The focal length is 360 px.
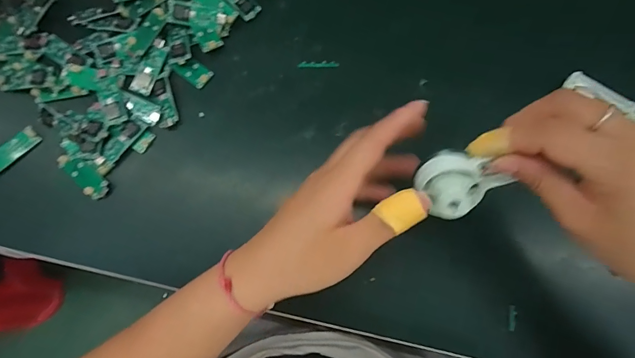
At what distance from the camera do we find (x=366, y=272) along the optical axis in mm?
455

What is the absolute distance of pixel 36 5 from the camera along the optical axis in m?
0.333

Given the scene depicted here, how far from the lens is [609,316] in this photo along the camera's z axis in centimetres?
32.3

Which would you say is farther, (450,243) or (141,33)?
(450,243)

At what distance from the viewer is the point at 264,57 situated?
1.103 feet

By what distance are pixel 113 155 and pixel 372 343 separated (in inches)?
12.36

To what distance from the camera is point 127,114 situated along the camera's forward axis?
31.9cm

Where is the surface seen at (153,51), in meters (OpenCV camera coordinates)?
(-0.148, -0.115, 0.323)

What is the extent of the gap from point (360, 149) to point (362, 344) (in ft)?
0.823

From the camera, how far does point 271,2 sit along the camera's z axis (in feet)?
1.130

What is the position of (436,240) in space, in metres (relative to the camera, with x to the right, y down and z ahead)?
(0.147, 0.076, 0.444)

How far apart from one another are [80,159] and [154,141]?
0.209 ft

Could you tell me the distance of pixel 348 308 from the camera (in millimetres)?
443

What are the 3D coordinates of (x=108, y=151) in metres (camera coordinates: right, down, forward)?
(-0.182, -0.024, 0.313)

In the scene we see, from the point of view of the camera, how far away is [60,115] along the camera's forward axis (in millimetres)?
315

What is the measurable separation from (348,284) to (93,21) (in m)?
0.392

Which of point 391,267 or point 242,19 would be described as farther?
point 391,267

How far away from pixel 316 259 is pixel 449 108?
0.820 feet

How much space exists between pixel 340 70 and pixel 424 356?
33.5 centimetres

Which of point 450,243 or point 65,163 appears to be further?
point 450,243

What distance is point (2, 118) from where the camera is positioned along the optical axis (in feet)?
1.077
